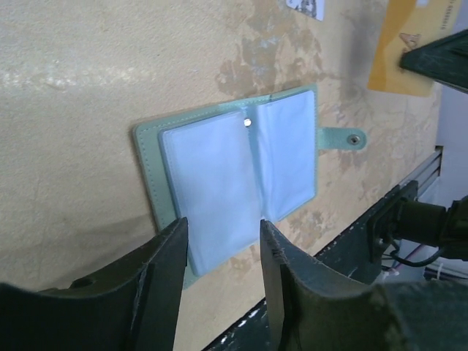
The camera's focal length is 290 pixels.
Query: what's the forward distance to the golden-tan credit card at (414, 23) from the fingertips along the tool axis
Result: 177 mm
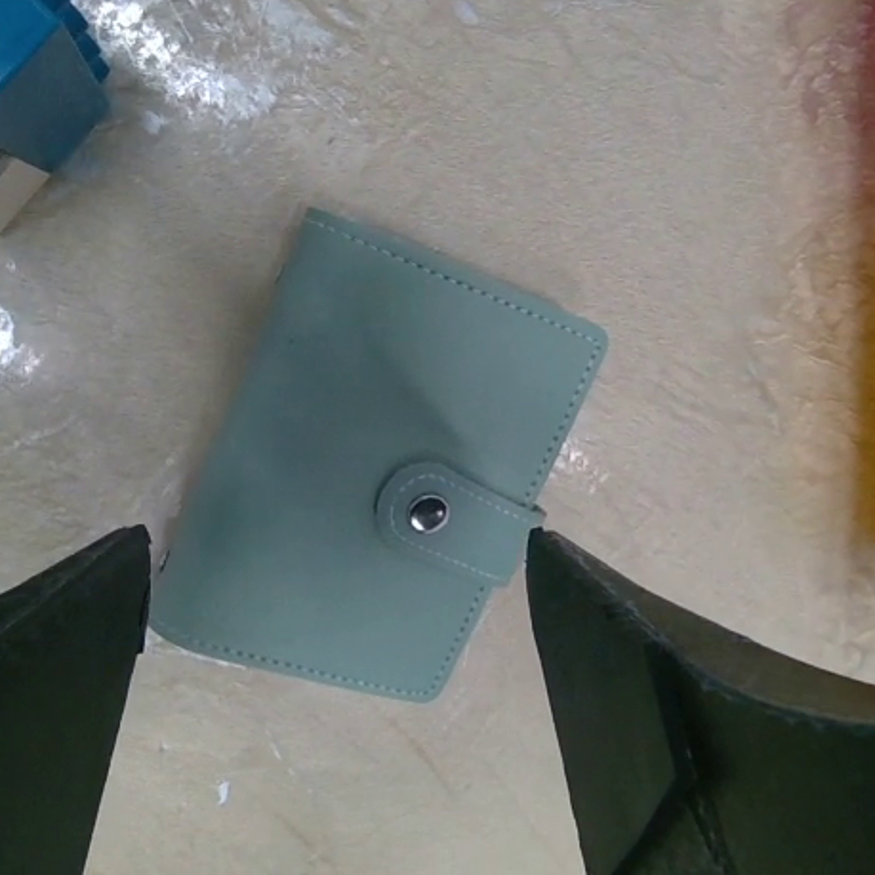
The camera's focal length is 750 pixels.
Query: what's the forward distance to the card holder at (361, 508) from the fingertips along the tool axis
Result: 17 mm
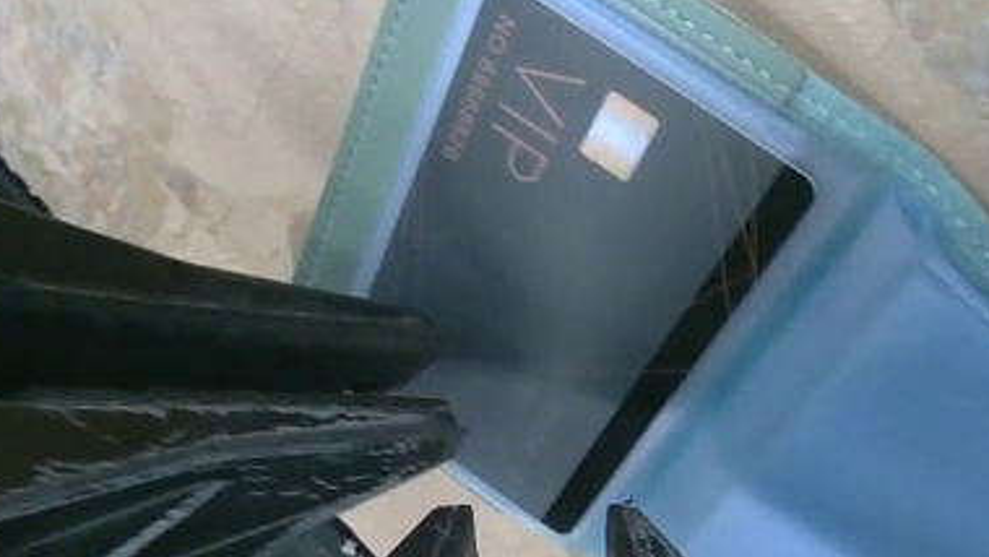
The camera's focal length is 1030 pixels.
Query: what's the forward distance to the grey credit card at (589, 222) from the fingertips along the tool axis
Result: 37 mm
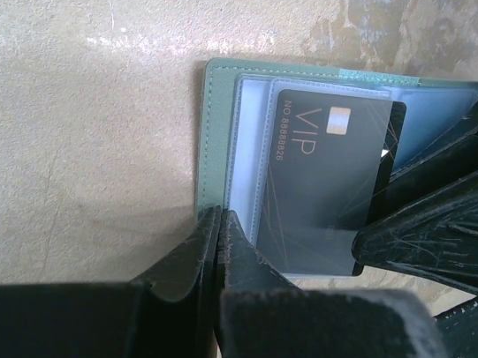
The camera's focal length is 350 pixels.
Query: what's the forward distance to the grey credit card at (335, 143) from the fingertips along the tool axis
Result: 20 mm
